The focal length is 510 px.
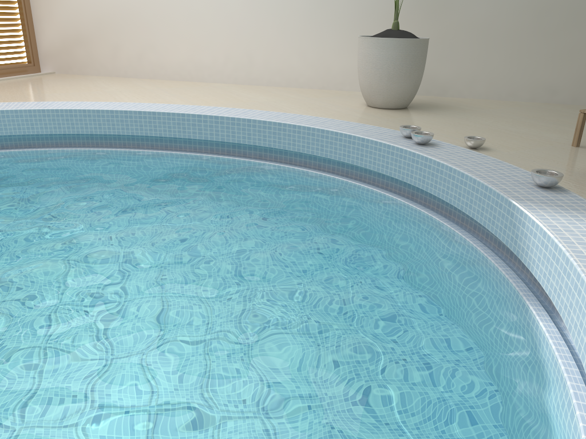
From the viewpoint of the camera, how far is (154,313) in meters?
1.94

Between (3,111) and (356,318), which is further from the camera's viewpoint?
(3,111)

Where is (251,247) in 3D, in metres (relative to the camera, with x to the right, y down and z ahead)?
(-0.20, 0.14, 2.51)

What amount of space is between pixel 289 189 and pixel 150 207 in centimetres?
91

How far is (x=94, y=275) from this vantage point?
2209 millimetres

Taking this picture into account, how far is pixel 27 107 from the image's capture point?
4.08 metres

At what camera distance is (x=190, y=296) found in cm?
206

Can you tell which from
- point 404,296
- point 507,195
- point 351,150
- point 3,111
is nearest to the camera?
point 404,296

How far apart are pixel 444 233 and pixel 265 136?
65.9 inches

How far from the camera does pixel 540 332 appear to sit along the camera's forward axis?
74.0 inches

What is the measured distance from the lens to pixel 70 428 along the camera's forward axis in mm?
1395

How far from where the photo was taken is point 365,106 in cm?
497

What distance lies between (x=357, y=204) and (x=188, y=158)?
1565 mm

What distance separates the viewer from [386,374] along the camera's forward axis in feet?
5.37

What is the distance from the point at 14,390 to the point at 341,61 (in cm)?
512

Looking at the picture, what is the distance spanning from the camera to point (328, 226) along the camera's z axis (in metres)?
2.79

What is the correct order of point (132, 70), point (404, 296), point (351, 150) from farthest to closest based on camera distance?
point (132, 70), point (351, 150), point (404, 296)

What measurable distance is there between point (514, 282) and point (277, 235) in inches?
45.2

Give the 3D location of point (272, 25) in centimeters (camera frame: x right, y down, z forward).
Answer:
(-24, -227, 593)

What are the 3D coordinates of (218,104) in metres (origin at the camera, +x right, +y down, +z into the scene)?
(-0.72, -1.10, 4.87)

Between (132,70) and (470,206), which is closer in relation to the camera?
(470,206)

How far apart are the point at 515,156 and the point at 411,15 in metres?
2.88
